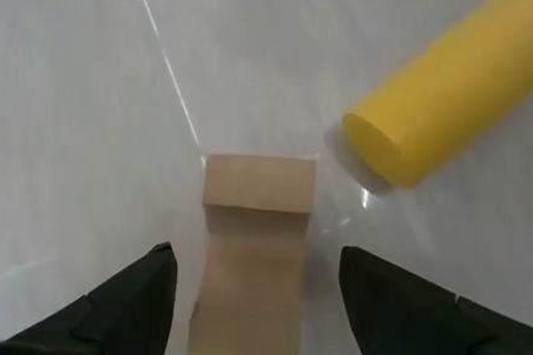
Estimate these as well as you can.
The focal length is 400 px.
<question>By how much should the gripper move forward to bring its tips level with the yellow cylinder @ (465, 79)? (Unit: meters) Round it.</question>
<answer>0.01 m</answer>
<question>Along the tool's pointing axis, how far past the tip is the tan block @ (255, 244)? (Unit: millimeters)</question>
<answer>5 mm</answer>
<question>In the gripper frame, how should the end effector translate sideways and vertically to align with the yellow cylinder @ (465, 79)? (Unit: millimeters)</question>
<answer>right by 53 mm / up by 48 mm</answer>
